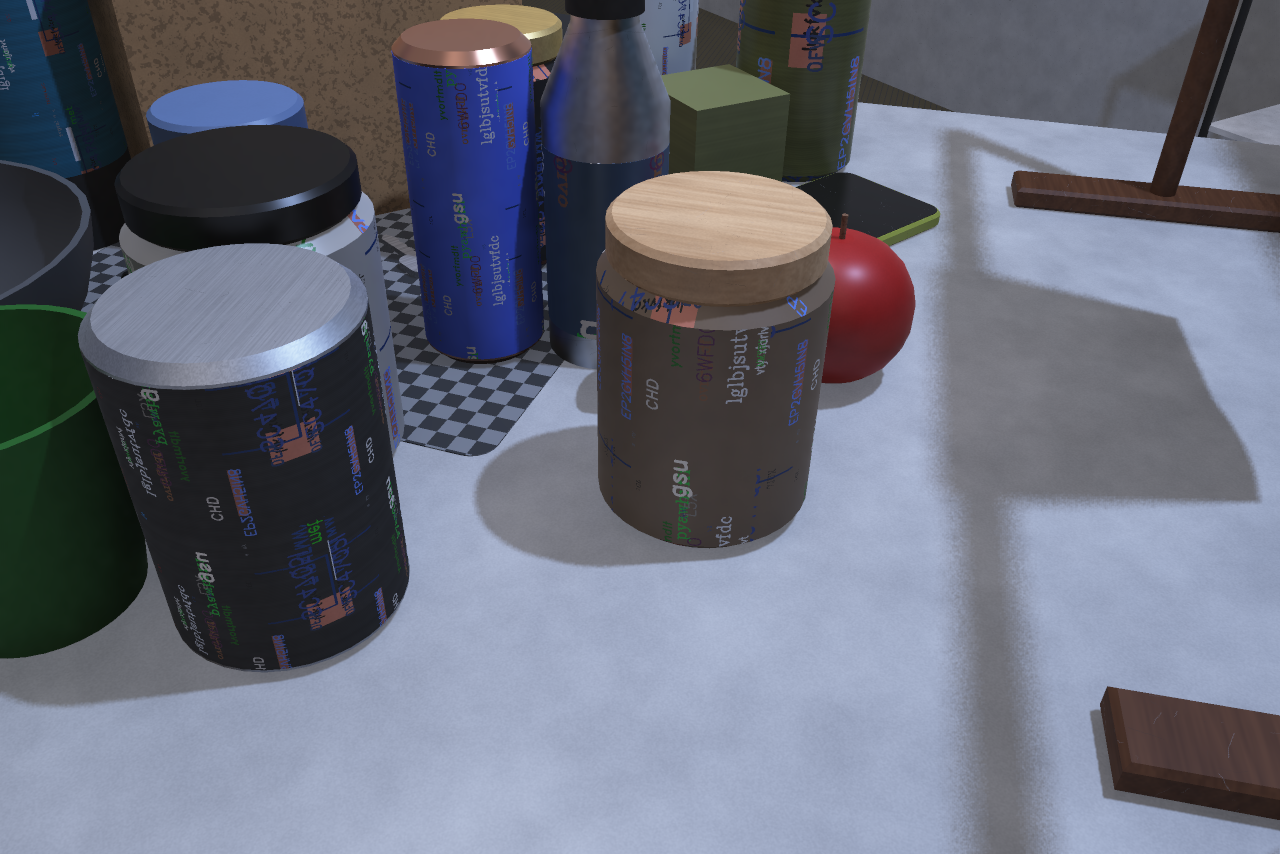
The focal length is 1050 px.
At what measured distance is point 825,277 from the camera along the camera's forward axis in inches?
13.00

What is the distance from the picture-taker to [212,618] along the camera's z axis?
302 millimetres

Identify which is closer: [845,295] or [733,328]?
[733,328]

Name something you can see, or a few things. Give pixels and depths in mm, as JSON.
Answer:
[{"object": "can", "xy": [472, 185], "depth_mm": 409}, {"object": "bottle", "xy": [595, 154], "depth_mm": 402}]

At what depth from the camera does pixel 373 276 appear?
36.0 cm

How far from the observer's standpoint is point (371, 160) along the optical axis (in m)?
0.567

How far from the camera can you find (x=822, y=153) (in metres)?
0.619

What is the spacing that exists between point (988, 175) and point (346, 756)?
52.1 cm

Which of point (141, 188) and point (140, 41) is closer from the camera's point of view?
point (141, 188)

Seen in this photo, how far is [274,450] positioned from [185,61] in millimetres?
309

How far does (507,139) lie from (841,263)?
139 mm

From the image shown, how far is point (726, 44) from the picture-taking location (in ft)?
13.338

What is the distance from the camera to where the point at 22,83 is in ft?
1.607

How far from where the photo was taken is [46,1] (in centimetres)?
48.2

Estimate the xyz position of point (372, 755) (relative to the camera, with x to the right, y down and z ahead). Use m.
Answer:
(-0.075, 0.092, 0.295)

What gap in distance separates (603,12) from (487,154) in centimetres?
6.8

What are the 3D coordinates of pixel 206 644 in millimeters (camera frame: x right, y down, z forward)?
(-128, 64, 312)

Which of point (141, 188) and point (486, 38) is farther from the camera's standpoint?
point (486, 38)
